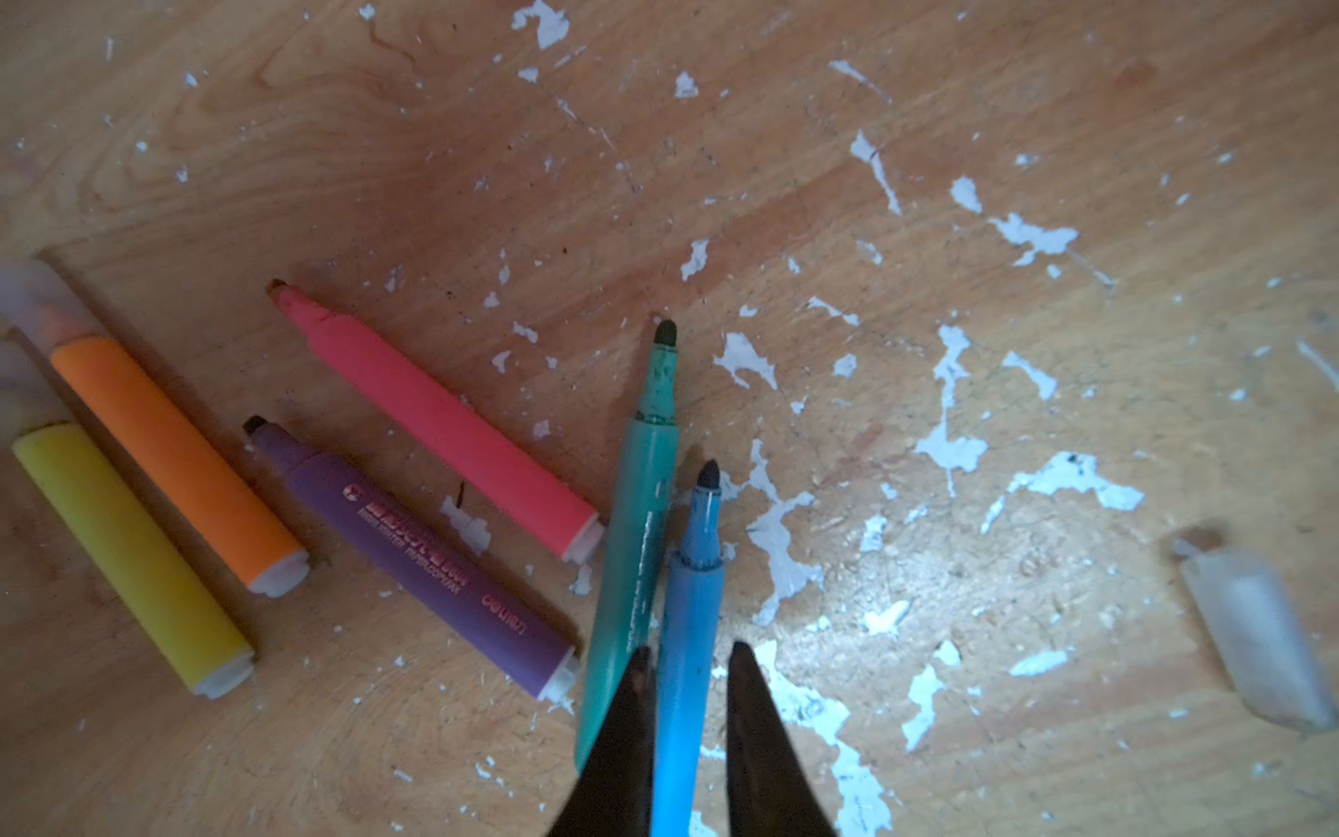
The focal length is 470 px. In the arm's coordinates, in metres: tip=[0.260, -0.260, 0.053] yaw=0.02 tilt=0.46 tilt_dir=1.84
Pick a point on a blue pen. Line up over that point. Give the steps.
Blue pen: at (694, 591)
Where the gripper would land: (690, 607)
Gap right in the image ≈ 0.001 m
Gap up in the image ≈ 0.004 m
Image right, in the arm's axes = (cos(yaw), sin(yaw)) = (cos(0.02), sin(0.02)) = (1.000, 0.020)
Image up, in the arm's axes = (-sin(yaw), cos(yaw)) = (-0.020, 1.000)
Move = gap right × image right + gap up × image up = 0.001 × (1.000, 0.020) + 0.004 × (-0.020, 1.000) = (0.001, 0.004) m
Target = tip + move = (0.260, -0.260) + (0.001, 0.004) = (0.261, -0.256) m
Length of the move = √(0.001² + 0.004²) = 0.004 m
Lined up already (within 0.02 m)? 0.004 < 0.02, so yes
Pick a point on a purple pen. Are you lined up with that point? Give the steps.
Purple pen: at (443, 579)
Where the gripper would land: (690, 607)
Gap right in the image ≈ -0.071 m
Gap up in the image ≈ 0.002 m
Image right, in the arm's axes = (cos(yaw), sin(yaw)) = (cos(0.02), sin(0.02)) = (1.000, 0.020)
Image up, in the arm's axes = (-sin(yaw), cos(yaw)) = (-0.020, 1.000)
Move = gap right × image right + gap up × image up = -0.071 × (1.000, 0.020) + 0.002 × (-0.020, 1.000) = (-0.071, 0.001) m
Target = tip + move = (0.260, -0.260) + (-0.071, 0.001) = (0.189, -0.259) m
Length of the move = √((-0.071)² + 0.001²) = 0.071 m
Lined up (within 0.02 m)? 0.071 ≥ 0.02, so no
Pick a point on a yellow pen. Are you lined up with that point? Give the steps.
Yellow pen: at (188, 626)
Where the gripper would land: (690, 607)
Gap right in the image ≈ -0.160 m
Gap up in the image ≈ -0.016 m
Image right, in the arm's axes = (cos(yaw), sin(yaw)) = (cos(0.02), sin(0.02)) = (1.000, 0.020)
Image up, in the arm's axes = (-sin(yaw), cos(yaw)) = (-0.020, 1.000)
Move = gap right × image right + gap up × image up = -0.160 × (1.000, 0.020) + (-0.016) × (-0.020, 1.000) = (-0.160, -0.019) m
Target = tip + move = (0.260, -0.260) + (-0.160, -0.019) = (0.100, -0.279) m
Length of the move = √((-0.160)² + (-0.019)²) = 0.161 m
Lined up (within 0.02 m)? 0.161 ≥ 0.02, so no
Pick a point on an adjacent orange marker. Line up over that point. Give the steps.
Adjacent orange marker: at (127, 402)
Where the gripper would land: (690, 607)
Gap right in the image ≈ -0.176 m
Gap up in the image ≈ 0.050 m
Image right, in the arm's axes = (cos(yaw), sin(yaw)) = (cos(0.02), sin(0.02)) = (1.000, 0.020)
Image up, in the arm's axes = (-sin(yaw), cos(yaw)) = (-0.020, 1.000)
Move = gap right × image right + gap up × image up = -0.176 × (1.000, 0.020) + 0.050 × (-0.020, 1.000) = (-0.177, 0.046) m
Target = tip + move = (0.260, -0.260) + (-0.177, 0.046) = (0.083, -0.214) m
Length of the move = √((-0.177)² + 0.046²) = 0.183 m
Lined up already (within 0.02 m)? 0.183 ≥ 0.02, so no
